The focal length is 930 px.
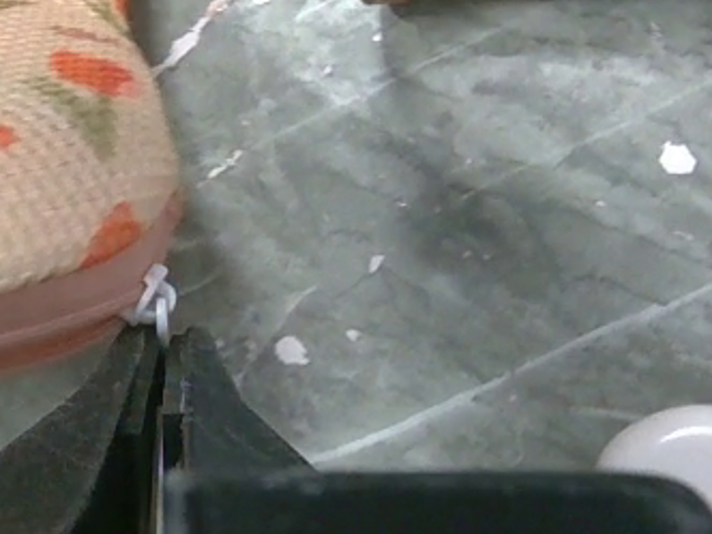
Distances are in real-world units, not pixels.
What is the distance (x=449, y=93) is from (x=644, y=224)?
0.054m

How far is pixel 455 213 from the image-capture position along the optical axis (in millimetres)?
221

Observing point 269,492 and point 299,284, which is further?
point 299,284

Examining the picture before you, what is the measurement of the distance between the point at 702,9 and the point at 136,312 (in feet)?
0.490

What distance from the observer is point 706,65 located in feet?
0.706

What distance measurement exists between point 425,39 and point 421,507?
0.687 feet

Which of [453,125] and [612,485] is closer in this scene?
[612,485]

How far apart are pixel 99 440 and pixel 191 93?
6.63 inches

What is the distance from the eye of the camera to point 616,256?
0.690ft

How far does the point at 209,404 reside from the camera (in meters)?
0.104

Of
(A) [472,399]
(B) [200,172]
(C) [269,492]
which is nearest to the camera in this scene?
(C) [269,492]

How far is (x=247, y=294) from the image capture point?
0.749ft

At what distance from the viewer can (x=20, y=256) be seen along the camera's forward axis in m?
0.119

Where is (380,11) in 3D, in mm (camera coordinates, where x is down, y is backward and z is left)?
(-65, -238, -5)

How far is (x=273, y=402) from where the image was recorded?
0.220 m

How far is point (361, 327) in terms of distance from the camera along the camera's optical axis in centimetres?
22.0

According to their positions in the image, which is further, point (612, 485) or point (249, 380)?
point (249, 380)

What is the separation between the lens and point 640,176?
0.699 ft

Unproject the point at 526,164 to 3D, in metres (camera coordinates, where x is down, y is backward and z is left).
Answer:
(-0.024, -0.219, -0.037)

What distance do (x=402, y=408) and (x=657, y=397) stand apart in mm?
52

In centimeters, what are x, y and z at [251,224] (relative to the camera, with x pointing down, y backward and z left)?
(-1.1, -23.3, 2.7)

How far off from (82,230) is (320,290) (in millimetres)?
100

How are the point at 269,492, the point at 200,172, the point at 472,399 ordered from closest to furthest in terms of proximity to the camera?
the point at 269,492 → the point at 472,399 → the point at 200,172
